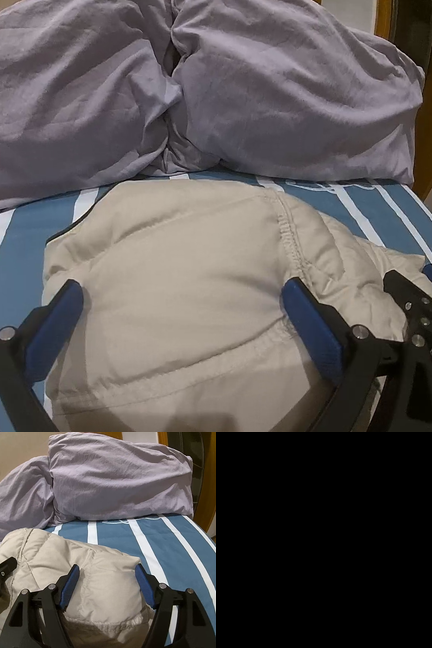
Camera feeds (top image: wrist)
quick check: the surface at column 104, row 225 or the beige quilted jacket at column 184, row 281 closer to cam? the beige quilted jacket at column 184, row 281
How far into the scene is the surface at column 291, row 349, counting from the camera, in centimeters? 9.2 centimetres
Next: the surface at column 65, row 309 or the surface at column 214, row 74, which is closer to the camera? the surface at column 65, row 309
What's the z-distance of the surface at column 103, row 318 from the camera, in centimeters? 9.5 centimetres
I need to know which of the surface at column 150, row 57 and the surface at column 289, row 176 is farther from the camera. the surface at column 289, row 176
